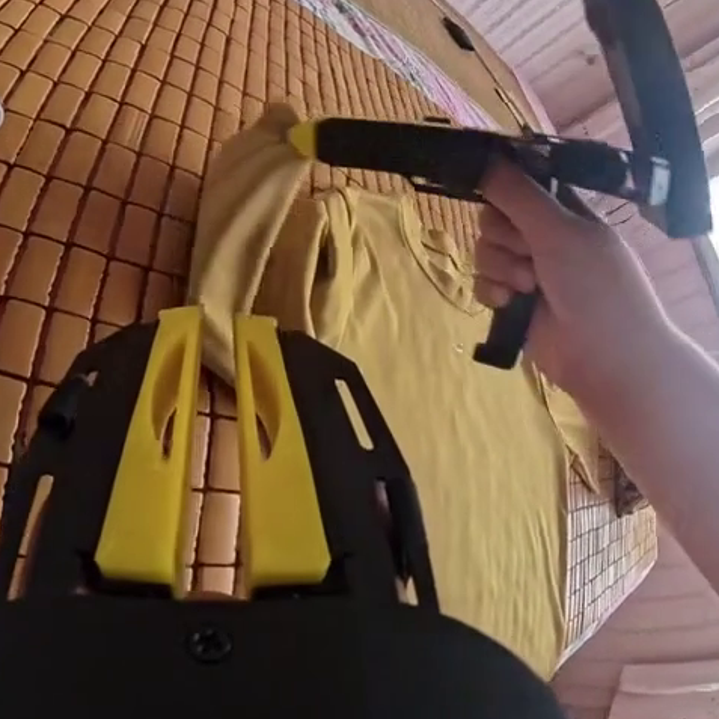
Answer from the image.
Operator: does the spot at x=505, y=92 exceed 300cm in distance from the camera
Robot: No
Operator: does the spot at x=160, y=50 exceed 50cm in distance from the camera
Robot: No
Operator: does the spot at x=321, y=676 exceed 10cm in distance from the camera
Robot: No
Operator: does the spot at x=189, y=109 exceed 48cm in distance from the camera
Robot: No
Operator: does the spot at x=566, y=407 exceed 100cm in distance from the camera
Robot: No
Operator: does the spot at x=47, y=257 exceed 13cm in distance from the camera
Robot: Yes
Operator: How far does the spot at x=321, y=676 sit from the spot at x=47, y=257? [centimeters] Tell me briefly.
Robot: roughly 26.2cm
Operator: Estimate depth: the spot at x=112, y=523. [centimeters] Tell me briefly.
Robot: Close to 6.0cm.
